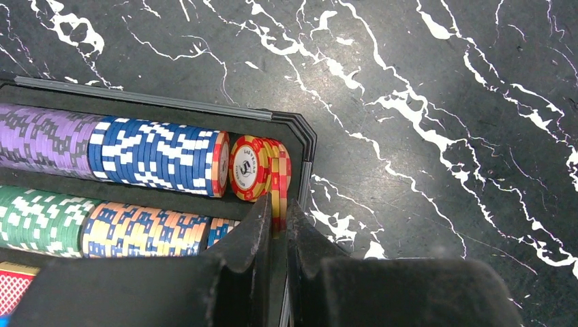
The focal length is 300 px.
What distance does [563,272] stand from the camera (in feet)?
0.737

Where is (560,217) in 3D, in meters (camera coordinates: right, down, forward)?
(0.208, 0.039, 0.219)

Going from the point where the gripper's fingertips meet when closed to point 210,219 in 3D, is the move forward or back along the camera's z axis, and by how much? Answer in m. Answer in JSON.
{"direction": "forward", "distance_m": 0.027}

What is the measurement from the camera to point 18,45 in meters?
0.224

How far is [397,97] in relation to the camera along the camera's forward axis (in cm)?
21.4

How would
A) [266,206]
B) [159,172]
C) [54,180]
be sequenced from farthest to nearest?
[54,180] → [159,172] → [266,206]

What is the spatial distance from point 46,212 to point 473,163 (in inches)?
11.22

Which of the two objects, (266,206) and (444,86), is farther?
(444,86)

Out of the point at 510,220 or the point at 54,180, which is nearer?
the point at 54,180

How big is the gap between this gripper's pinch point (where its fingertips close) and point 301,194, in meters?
0.026

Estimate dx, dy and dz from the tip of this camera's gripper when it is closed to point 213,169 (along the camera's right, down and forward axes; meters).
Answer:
(-0.036, -0.016, 0.010)

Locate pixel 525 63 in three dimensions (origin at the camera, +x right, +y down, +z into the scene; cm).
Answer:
(17.1, -7.3, 20.6)

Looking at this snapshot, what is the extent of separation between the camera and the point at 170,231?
167 mm

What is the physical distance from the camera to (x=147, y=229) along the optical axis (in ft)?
0.547

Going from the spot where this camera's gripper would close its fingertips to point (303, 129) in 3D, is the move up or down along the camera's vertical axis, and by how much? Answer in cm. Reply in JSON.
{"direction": "up", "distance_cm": 3.9}

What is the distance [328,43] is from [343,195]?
4.42 inches

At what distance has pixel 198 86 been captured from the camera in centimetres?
22.0

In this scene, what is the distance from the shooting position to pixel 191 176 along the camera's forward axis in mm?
160

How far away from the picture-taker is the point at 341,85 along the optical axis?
0.705ft

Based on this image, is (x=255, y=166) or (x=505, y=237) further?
(x=505, y=237)

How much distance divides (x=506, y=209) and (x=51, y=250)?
0.309 meters

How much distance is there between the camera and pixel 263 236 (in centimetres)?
9.1

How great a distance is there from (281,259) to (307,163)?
0.201ft

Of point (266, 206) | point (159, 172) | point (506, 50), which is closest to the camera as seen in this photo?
point (266, 206)

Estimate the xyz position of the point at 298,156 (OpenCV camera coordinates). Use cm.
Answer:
(0.9, -0.6, 17.2)

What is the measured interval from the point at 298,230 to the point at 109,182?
0.447 ft

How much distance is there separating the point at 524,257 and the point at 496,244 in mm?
24
